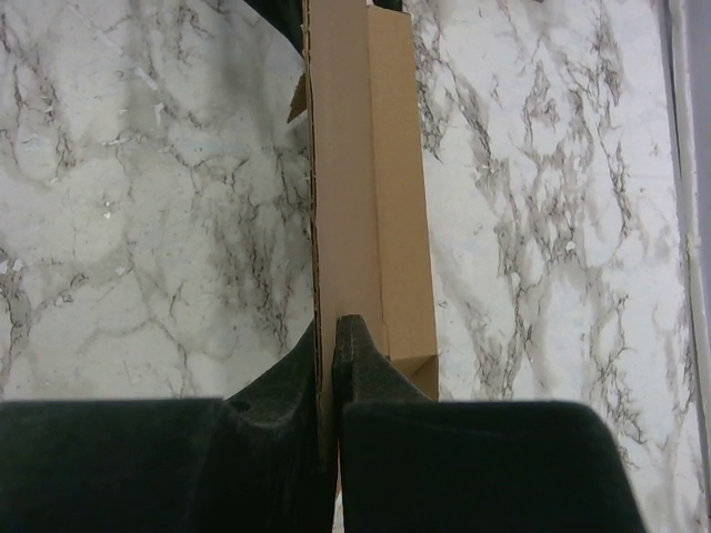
[request] Does the spot at x=596, y=116 appear deeper in the image than the spot at x=34, y=19? Format: JSON
[reply] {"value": true}
[request] How far from the camera would you say the spot at x=659, y=259 is, in millimeters? Format: JSON
[reply] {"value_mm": 461}
[request] Using depth, how far is the spot at x=596, y=116 from the spot at x=34, y=19, in millimeters? Format: JSON
[reply] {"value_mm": 515}
[request] What's the distance from my viewpoint to the spot at x=186, y=57, in millimeters? Format: JSON
[reply] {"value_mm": 357}
[request] depth of the spot at x=481, y=161 relative to the spot at x=149, y=281, how much more
Measure in millimeters. Format: JSON
[reply] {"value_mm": 84}
